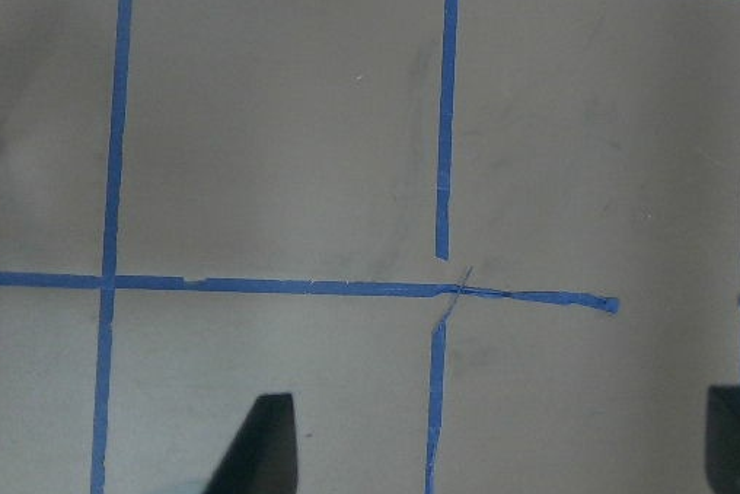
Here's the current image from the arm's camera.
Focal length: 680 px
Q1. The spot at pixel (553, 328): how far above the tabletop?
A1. approximately 0.0 centimeters

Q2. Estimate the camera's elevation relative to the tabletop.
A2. approximately 50.9 centimeters

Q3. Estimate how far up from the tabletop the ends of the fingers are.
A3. approximately 34.8 centimeters

